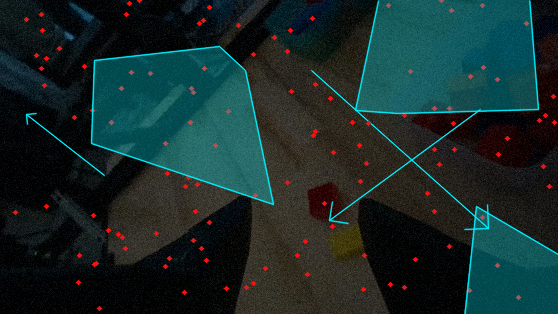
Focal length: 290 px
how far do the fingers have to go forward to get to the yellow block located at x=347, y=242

14.2 cm

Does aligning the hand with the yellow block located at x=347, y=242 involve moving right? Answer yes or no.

Yes

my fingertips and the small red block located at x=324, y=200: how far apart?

20.7 cm

